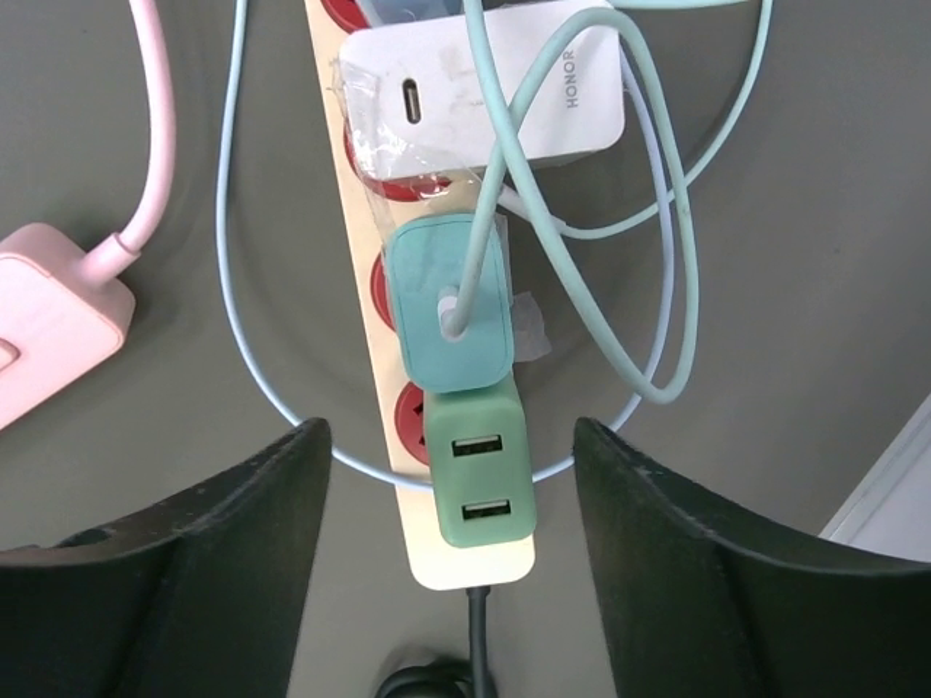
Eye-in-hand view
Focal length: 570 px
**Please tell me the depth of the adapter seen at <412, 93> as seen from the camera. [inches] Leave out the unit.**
4.5

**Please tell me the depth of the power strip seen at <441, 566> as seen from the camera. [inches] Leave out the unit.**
8.1

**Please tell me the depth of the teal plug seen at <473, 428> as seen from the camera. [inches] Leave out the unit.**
5.6

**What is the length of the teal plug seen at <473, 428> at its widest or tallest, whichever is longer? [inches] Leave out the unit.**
1.6

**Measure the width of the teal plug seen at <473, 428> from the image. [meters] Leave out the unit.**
0.025

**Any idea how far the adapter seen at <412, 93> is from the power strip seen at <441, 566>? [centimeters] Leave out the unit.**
15.9

